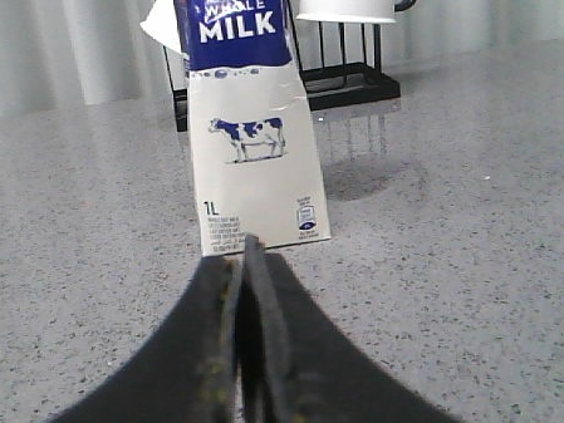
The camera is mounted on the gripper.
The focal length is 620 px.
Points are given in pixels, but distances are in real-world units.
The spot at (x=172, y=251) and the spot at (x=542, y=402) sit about 0.208 m from each other.
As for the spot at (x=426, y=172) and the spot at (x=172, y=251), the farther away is the spot at (x=426, y=172).
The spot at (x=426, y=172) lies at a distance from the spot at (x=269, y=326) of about 0.376 m.
